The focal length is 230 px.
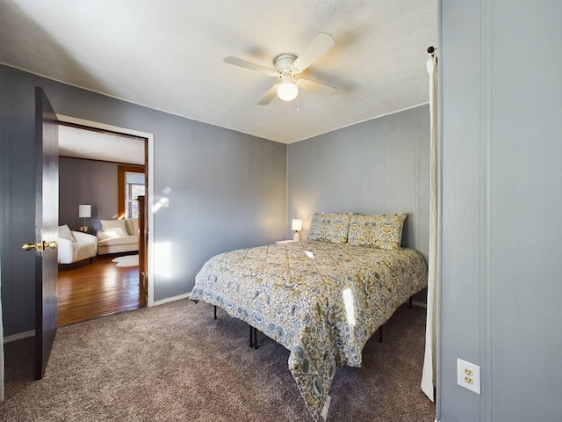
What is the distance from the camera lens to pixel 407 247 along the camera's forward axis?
3.04 metres

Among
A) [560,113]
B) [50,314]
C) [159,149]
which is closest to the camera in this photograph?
[560,113]

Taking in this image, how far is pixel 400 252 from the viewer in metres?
2.66

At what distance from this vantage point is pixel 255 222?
409 centimetres

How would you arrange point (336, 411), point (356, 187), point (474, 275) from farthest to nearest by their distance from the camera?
point (356, 187) > point (336, 411) > point (474, 275)

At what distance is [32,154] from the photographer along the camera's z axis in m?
2.22

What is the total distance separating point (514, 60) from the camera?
979 millimetres

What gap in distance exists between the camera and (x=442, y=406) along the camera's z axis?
1205 mm

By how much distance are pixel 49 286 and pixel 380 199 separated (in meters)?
3.69

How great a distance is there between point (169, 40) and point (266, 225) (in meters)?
2.99

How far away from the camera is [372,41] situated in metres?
1.77

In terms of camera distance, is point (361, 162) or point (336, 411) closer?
point (336, 411)

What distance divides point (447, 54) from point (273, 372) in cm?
226

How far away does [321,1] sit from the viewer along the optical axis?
142 centimetres

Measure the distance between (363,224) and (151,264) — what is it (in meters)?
2.82

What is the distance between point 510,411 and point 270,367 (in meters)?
1.37

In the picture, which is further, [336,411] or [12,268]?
[12,268]

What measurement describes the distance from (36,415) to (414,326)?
302cm

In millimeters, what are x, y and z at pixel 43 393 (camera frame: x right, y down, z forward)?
(-1573, 1206, 1530)

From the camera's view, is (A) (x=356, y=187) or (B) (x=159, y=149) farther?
(A) (x=356, y=187)

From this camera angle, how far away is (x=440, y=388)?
47.7 inches

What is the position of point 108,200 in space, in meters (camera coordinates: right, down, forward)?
(-4.73, -0.30, 6.33)

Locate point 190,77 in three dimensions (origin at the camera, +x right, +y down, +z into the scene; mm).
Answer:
(-888, -1312, 2279)
